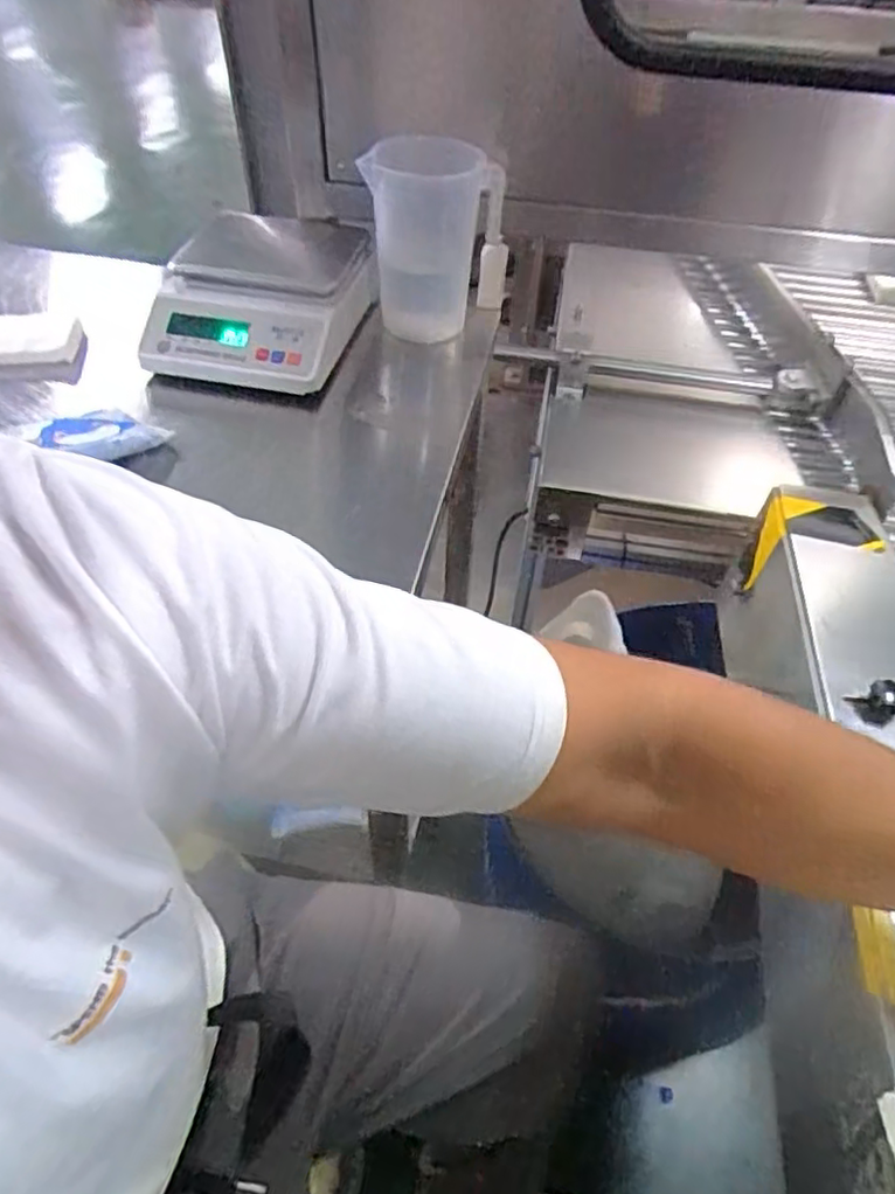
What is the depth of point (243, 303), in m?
0.741
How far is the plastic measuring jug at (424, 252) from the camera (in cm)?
78.4
